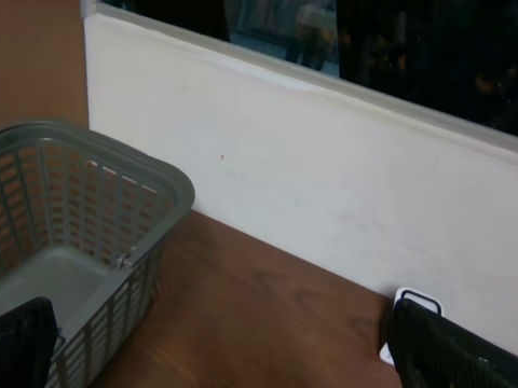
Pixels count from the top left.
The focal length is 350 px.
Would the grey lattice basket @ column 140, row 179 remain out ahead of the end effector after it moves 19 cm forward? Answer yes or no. Yes
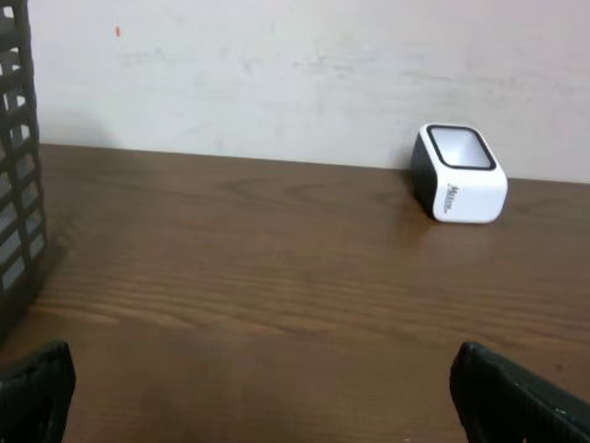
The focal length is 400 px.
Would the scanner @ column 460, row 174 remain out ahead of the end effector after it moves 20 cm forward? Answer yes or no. Yes
